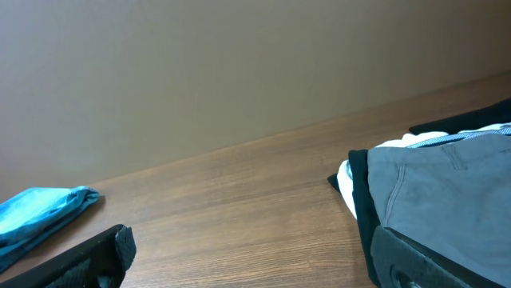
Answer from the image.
the waistband forward distance from tips along the gripper's pointing direction: 8.8 in.
lateral correction for the waistband: Right.
